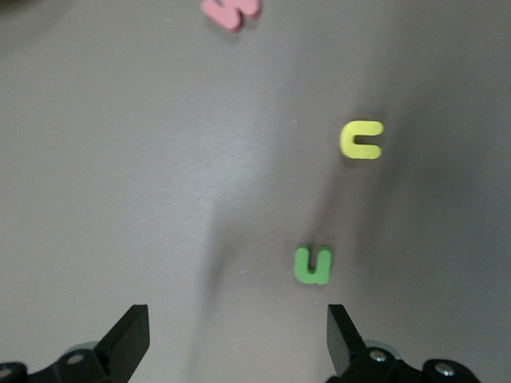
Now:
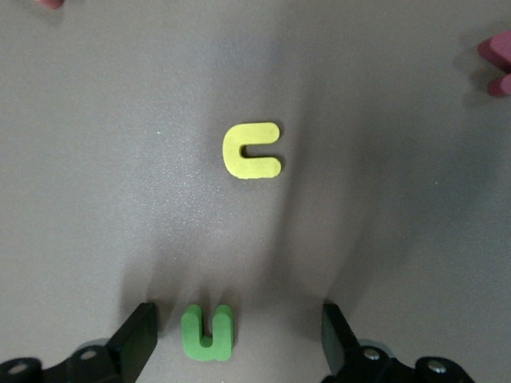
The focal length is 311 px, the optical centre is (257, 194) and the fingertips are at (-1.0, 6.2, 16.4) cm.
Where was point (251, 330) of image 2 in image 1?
[343, 266]
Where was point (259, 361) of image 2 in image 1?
[347, 288]
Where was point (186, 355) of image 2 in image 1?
[296, 277]
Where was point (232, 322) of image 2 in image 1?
[331, 257]
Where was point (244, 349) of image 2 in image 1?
[336, 279]
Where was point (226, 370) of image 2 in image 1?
[321, 293]
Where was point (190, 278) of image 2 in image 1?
[302, 225]
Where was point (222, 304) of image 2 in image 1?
[324, 245]
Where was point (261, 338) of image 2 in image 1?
[350, 272]
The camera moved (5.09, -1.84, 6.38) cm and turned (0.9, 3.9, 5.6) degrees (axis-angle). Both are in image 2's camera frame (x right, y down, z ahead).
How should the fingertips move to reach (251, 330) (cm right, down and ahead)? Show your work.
Match in image 1: (343, 266)
Lens distortion: small
Corrected for the turn = (343, 266) rotated by (-0.9, -3.9, -5.6) degrees = (328, 262)
Shift in x = 328 - 251 = 77 px
Pixels from centre = 328 - 257 = 71 px
Depth = (focal length × move right - pixels from centre × move ahead) / shift = (311 × 5.09 - 71 × 6.38) / 77 = (1582.99 - 452.98) / 77 = 1130.01 / 77 = 14.7 cm
Right of the camera = (x - centre x) × depth / focal length = (251 - 257) × 14.7 / 311 = -0.3 cm
Down from the camera = (y - centre y) × depth / focal length = (330 - 194) × 14.7 / 311 = 6.4 cm
Offset = (right, down, depth) - fingertips = (-0.3, 6.4, 14.7) - (-1.0, 6.2, 16.4) = (0.7, 0.2, -1.7) cm
Between the fingers? yes
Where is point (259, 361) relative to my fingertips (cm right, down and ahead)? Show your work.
Match in image 1: (347, 288)
Lens distortion: small
Corrected for the turn = (347, 288) rotated by (-0.9, -3.9, -5.6) degrees = (334, 283)
Shift in y = 283 - 361 = -78 px
Pixels from centre = 283 - 194 = 89 px
Depth = (focal length × move down - pixels from centre × move ahead) / shift = (311 × (-1.84) - 89 × 6.38) / (-78) = (-572.24 - 567.82) / (-78) = -1140.06 / (-78) = 14.6 cm
Right of the camera = (x - centre x) × depth / focal length = (259 - 257) × 14.6 / 311 = 0.1 cm
Down from the camera = (y - centre y) × depth / focal length = (361 - 194) × 14.6 / 311 = 7.8 cm
Offset = (right, down, depth) - fingertips = (0.1, 7.8, 14.6) - (-1.0, 6.2, 16.4) = (1.1, 1.6, -1.8) cm
Between the fingers? maybe
